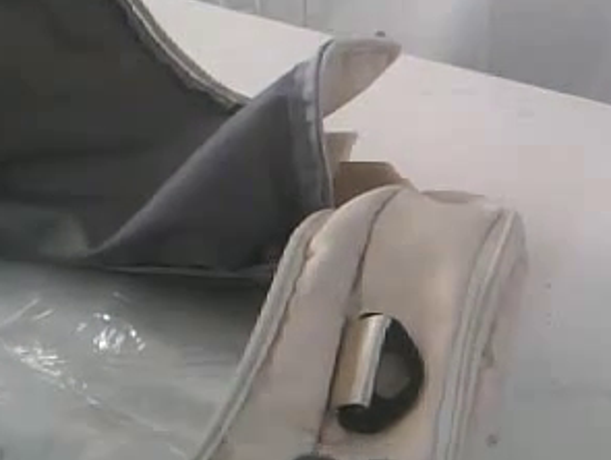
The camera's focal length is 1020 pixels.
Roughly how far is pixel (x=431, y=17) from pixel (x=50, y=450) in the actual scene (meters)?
~0.511 m
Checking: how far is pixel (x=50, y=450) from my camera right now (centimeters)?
Roughly 45.2 cm from the viewpoint.
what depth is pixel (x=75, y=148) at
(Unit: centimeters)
Depth: 56.0 cm.
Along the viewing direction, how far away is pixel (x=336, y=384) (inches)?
15.0 in from the camera.
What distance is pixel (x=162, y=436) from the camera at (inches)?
The depth is 17.9 in.
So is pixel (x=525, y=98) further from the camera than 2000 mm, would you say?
no
